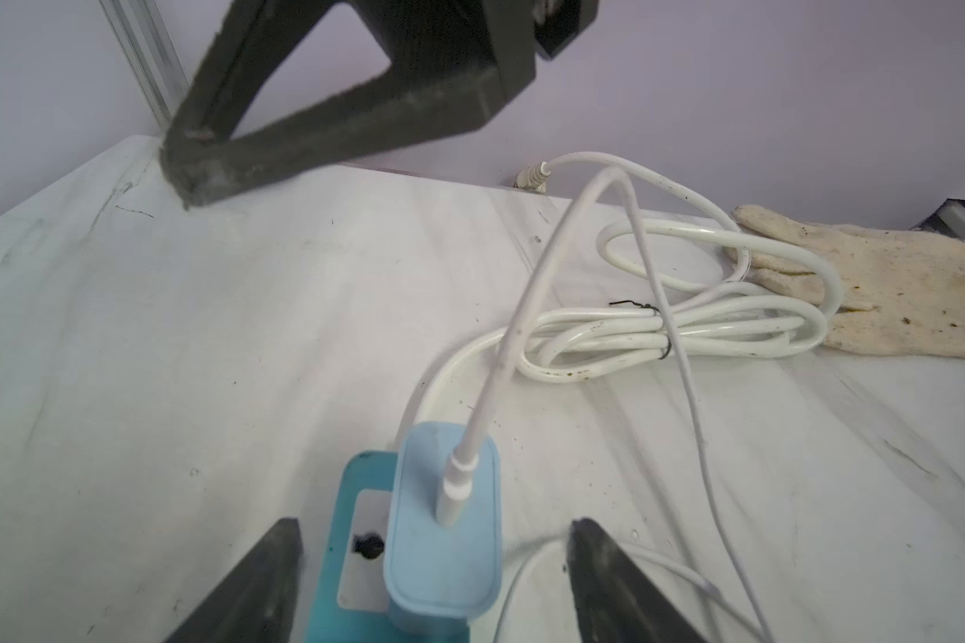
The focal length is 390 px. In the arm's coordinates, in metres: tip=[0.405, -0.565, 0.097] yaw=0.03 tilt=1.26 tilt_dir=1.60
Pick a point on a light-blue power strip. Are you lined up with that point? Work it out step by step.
Light-blue power strip: pixel (326, 633)
Where the gripper would land if it went straight down: (444, 540)
Error right in the image ≈ -0.037 m
Error up in the image ≈ -0.011 m
Image right, in the arm's axes = (cos(yaw), sin(yaw)) = (cos(0.03), sin(0.03)) = (1.000, 0.030)
Image up, in the arm's axes = (-sin(yaw), cos(yaw)) = (-0.030, 1.000)
Move = error right × image right + error up × image up = -0.037 × (1.000, 0.030) + (-0.011) × (-0.030, 1.000) = (-0.037, -0.012) m
New position = tip + move = (0.405, -0.565) + (-0.037, -0.012) = (0.368, -0.577) m
Distance to move = √((-0.037)² + (-0.012)²) = 0.039 m
Lined up (within 0.02 m)? 0.039 ≥ 0.02, so no
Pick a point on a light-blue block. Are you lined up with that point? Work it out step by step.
Light-blue block: pixel (439, 573)
Where the gripper would land if it went straight down: (444, 540)
Error right in the image ≈ -0.001 m
Error up in the image ≈ -0.007 m
Image right, in the arm's axes = (cos(yaw), sin(yaw)) = (cos(0.03), sin(0.03)) = (1.000, 0.030)
Image up, in the arm's axes = (-sin(yaw), cos(yaw)) = (-0.030, 1.000)
Move = error right × image right + error up × image up = -0.001 × (1.000, 0.030) + (-0.007) × (-0.030, 1.000) = (-0.001, -0.007) m
New position = tip + move = (0.405, -0.565) + (-0.001, -0.007) = (0.404, -0.572) m
Distance to move = √((-0.001)² + (-0.007)²) = 0.007 m
Lined up (within 0.02 m)? 0.007 < 0.02, so yes
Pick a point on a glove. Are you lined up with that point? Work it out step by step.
Glove: pixel (887, 290)
Where the gripper would land if it went straight down: (444, 540)
Error right in the image ≈ 0.296 m
Error up in the image ≈ 0.165 m
Image right, in the arm's axes = (cos(yaw), sin(yaw)) = (cos(0.03), sin(0.03)) = (1.000, 0.030)
Image up, in the arm's axes = (-sin(yaw), cos(yaw)) = (-0.030, 1.000)
Move = error right × image right + error up × image up = 0.296 × (1.000, 0.030) + 0.165 × (-0.030, 1.000) = (0.291, 0.174) m
New position = tip + move = (0.405, -0.565) + (0.291, 0.174) = (0.696, -0.391) m
Distance to move = √(0.291² + 0.174²) = 0.339 m
Lined up (within 0.02 m)? 0.339 ≥ 0.02, so no
